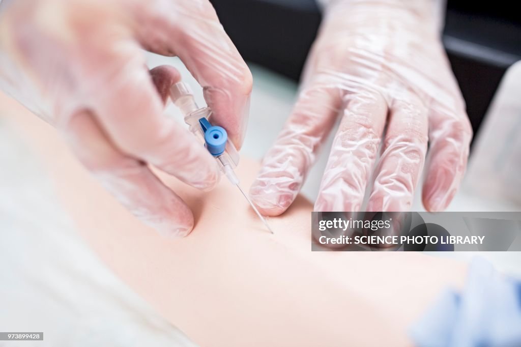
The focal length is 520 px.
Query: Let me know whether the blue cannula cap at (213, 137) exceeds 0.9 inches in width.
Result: No
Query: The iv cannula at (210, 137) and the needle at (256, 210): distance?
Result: That's roughly 1.5 inches.
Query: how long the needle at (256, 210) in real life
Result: About 1.1 inches.
